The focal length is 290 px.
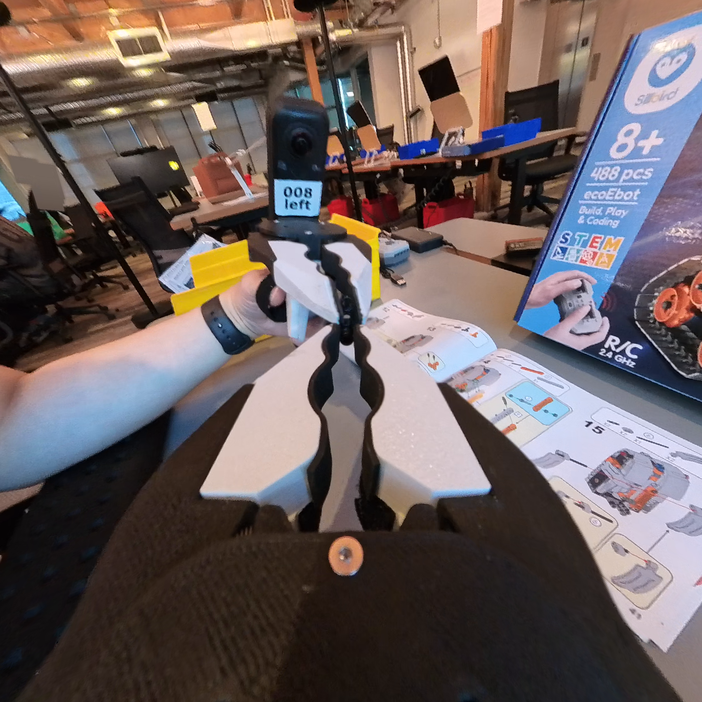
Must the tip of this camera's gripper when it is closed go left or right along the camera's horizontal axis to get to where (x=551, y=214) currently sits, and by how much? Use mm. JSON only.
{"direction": "right", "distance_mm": 1758}

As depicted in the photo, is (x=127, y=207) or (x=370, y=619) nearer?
(x=370, y=619)

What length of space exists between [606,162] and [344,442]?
0.998 ft

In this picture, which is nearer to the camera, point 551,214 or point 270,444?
point 270,444

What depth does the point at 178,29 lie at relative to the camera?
464.1 centimetres

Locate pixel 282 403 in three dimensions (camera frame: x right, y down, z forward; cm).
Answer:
(-2.0, 1.6, 8.7)

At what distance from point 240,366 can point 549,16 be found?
7.56 m

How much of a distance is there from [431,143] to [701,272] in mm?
2900

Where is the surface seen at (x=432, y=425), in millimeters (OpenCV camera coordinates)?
(22, 20, 80)

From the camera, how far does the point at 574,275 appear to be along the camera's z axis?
25.1 centimetres

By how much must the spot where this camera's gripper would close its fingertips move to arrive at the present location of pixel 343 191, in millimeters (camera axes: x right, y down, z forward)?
(-124, -2656, 4784)

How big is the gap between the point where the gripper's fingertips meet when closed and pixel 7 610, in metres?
0.26

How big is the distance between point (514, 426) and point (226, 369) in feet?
1.07

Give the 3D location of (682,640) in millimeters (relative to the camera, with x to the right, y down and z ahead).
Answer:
(143, 125, 127)

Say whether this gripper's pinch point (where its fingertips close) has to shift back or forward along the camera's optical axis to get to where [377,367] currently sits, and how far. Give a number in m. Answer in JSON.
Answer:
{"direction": "back", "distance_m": 0.050}

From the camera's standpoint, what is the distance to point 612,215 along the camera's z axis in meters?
0.23

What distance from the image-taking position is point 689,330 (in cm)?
19.3

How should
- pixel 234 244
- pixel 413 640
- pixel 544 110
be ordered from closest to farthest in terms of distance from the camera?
1. pixel 413 640
2. pixel 234 244
3. pixel 544 110

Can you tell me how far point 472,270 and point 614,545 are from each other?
0.41m

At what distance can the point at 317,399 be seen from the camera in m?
0.10

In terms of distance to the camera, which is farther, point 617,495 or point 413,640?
point 617,495

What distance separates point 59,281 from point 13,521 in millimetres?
3103

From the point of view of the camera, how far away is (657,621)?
0.13 m

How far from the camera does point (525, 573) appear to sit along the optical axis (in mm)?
48

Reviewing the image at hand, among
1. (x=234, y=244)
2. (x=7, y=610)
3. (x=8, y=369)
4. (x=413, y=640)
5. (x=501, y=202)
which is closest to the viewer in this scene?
(x=413, y=640)

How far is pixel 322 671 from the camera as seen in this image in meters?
0.04

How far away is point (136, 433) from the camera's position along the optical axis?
0.28 meters
